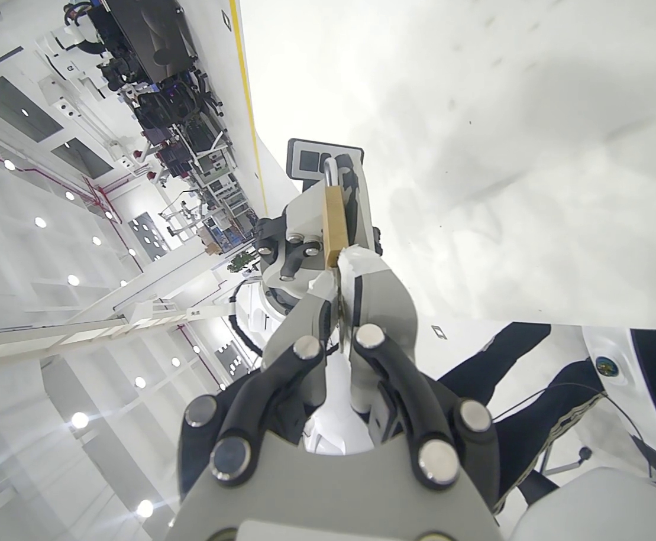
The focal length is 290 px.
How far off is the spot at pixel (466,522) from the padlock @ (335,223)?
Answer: 5.2 inches
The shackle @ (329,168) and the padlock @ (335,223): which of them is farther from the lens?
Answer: the shackle
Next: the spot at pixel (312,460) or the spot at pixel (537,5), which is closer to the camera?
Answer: the spot at pixel (312,460)
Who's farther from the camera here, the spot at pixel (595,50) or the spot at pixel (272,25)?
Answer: the spot at pixel (272,25)
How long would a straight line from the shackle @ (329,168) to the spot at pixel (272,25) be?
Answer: 13.8 inches
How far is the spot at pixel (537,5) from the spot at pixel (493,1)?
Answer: 1.1 inches
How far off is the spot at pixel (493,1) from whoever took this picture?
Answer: 6.5 inches
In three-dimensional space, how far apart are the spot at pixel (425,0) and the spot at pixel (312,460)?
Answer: 11.4 inches
